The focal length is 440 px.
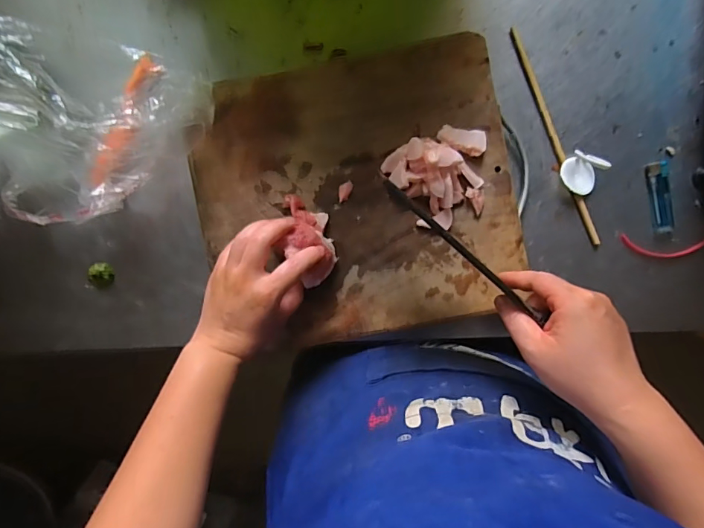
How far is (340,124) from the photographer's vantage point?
48.9 cm

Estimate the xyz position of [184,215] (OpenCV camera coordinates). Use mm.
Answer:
(-198, -58, 518)

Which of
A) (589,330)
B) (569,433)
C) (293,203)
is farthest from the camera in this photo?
(293,203)

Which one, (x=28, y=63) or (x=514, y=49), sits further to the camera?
(x=514, y=49)

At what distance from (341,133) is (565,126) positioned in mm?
263

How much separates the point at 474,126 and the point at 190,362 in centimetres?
38.5

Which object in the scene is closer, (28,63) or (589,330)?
(589,330)

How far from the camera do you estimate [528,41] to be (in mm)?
508

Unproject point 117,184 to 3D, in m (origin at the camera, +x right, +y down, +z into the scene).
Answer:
(-0.252, -0.085, 0.473)

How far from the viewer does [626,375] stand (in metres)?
0.32

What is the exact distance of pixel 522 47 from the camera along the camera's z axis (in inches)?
19.68

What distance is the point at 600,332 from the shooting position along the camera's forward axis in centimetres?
32.5

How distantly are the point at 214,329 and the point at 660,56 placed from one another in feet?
1.91

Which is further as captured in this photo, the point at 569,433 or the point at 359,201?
the point at 359,201

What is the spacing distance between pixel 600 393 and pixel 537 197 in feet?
0.87

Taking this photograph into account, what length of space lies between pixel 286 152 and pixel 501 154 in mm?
241

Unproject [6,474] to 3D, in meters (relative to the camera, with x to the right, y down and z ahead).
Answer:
(-0.884, 0.540, 1.120)

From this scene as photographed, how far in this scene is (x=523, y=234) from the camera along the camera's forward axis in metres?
0.51

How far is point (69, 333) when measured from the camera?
0.53m

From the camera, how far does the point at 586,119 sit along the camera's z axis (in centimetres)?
51.2

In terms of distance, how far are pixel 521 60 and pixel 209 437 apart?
51.6 cm

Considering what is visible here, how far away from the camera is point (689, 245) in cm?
50.4

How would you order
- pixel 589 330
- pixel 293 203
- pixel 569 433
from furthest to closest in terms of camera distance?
pixel 293 203 → pixel 569 433 → pixel 589 330
